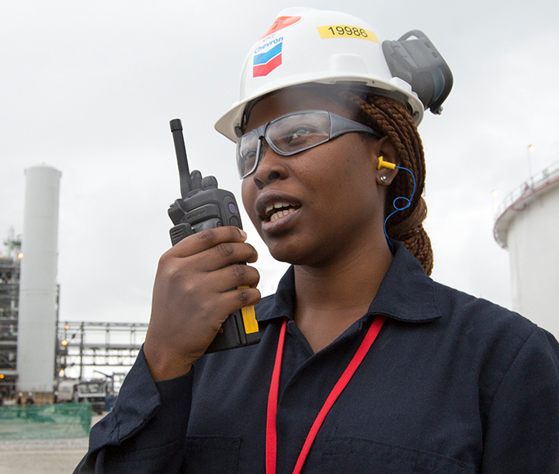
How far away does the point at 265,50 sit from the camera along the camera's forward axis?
2400 mm

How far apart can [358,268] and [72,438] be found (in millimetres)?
17822

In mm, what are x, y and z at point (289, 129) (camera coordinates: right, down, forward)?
(39, -398, 2051)

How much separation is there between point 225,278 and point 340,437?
59 centimetres

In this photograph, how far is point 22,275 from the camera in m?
35.3

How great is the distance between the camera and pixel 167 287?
5.75 feet

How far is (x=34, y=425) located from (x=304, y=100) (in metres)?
18.8

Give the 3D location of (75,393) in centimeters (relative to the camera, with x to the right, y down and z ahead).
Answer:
(-1352, 1038, 3672)

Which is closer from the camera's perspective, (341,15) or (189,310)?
(189,310)

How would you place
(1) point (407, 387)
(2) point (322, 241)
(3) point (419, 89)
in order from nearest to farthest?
(1) point (407, 387)
(2) point (322, 241)
(3) point (419, 89)

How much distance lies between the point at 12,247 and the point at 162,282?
47.0m

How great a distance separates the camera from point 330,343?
6.48 ft

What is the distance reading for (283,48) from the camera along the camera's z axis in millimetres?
2322

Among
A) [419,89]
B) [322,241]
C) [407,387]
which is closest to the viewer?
[407,387]

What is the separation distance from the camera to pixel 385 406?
165 cm

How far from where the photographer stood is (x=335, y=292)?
84.4 inches

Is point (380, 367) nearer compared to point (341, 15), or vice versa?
point (380, 367)

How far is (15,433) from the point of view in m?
17.2

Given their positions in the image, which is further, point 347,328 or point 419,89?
point 419,89

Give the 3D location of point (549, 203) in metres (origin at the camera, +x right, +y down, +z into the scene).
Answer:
(9.99, -1.25, 20.50)

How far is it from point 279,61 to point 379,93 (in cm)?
43

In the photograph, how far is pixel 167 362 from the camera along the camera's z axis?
69.9 inches

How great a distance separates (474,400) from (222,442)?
2.72ft
